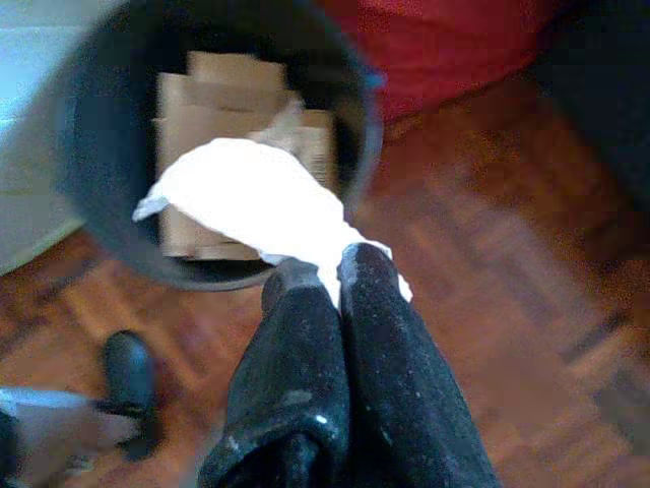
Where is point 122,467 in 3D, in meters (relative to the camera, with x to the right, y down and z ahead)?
(-0.316, 0.356, 0.648)

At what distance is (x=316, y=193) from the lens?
9.3 cm

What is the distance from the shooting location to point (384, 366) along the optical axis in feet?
0.191

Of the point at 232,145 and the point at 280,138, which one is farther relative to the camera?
the point at 280,138

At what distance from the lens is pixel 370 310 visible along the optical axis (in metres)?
0.066

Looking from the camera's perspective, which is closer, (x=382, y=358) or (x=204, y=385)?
(x=382, y=358)

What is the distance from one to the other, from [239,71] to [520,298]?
0.553 m

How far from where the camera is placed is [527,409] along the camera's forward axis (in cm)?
66.2

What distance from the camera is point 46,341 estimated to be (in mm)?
647

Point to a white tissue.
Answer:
[250,204]

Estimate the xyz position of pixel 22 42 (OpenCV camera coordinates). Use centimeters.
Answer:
(-26.1, -17.6, 35.7)

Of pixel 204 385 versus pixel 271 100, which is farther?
pixel 204 385

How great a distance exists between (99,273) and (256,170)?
0.644 metres

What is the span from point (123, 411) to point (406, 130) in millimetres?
575

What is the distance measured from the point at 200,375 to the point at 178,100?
16.64 inches

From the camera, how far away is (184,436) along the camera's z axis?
653 mm

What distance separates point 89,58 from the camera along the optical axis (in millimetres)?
368

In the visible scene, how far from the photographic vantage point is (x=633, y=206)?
2.485 feet
